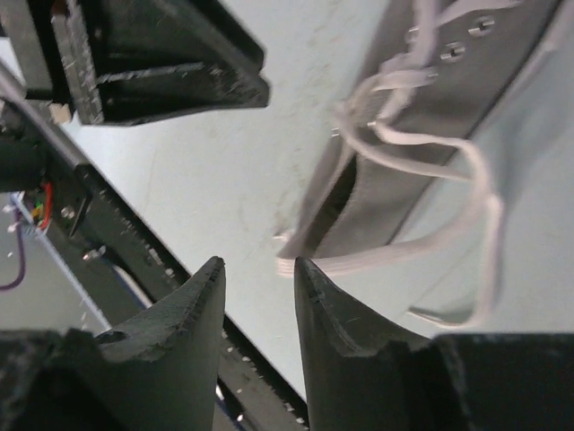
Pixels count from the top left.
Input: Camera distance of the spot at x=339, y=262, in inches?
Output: approximately 8.7 inches
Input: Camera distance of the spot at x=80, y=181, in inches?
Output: approximately 16.6 inches
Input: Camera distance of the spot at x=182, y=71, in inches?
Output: approximately 6.5 inches
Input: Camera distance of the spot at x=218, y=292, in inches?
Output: approximately 4.9 inches
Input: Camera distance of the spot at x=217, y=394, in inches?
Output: approximately 14.3 inches
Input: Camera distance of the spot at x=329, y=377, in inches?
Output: approximately 2.9 inches
